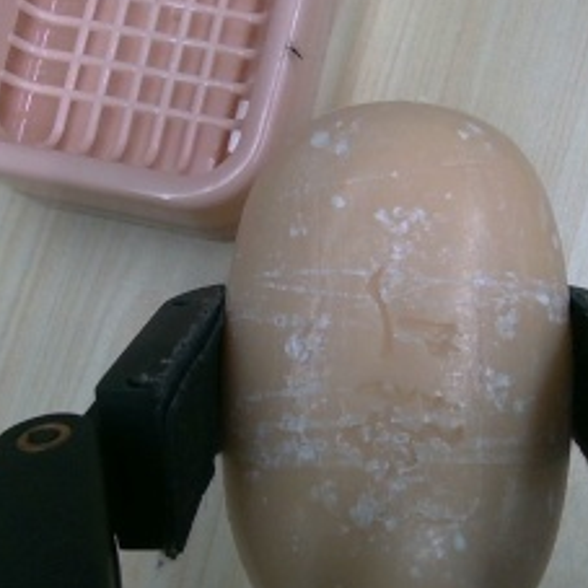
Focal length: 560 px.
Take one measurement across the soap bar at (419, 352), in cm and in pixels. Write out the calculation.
Real size ≈ 5.1 cm
Edges: (226, 352), (568, 352)
Apparent size = 568 - 226 = 342 px
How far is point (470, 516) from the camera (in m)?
0.07
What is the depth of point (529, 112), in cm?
15.9
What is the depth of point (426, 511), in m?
0.07
